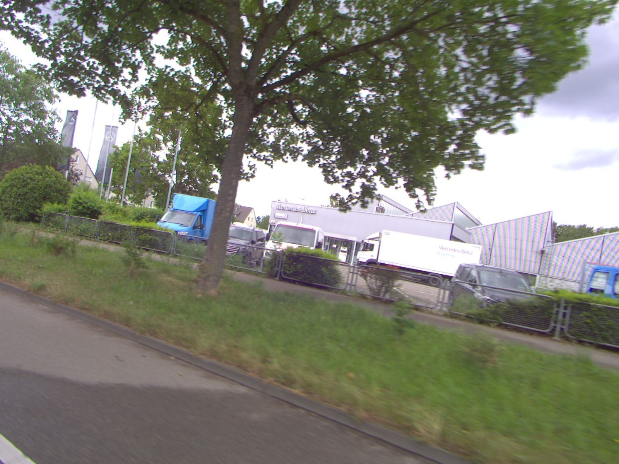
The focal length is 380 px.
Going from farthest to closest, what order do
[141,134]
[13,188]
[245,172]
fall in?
[141,134]
[13,188]
[245,172]

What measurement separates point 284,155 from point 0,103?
28.7 feet

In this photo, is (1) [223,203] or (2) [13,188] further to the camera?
(2) [13,188]

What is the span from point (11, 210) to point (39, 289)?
18.3 meters

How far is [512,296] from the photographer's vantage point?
910 cm

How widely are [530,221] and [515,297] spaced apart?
3559cm

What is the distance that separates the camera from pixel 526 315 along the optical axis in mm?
9038

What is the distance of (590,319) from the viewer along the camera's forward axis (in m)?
8.45

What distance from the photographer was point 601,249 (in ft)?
121

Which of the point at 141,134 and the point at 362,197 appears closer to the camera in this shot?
the point at 362,197

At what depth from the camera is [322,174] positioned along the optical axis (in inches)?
423

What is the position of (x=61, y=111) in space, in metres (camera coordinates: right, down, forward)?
(-8.68, -4.04, 13.07)

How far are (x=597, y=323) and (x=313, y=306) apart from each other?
6093 millimetres

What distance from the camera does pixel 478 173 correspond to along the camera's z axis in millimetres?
5532

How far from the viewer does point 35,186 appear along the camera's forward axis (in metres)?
19.9

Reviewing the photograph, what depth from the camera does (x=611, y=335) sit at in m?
8.34

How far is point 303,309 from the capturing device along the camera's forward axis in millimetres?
7015

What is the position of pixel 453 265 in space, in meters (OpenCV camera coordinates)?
(10.77, 2.46, 29.22)

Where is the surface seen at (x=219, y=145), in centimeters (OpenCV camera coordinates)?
(-225, -209, 952)

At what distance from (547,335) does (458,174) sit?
5942 millimetres

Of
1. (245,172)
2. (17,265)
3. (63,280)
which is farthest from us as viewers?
(245,172)

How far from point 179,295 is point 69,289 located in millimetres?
1777

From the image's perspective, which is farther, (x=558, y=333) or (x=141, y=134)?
(x=141, y=134)
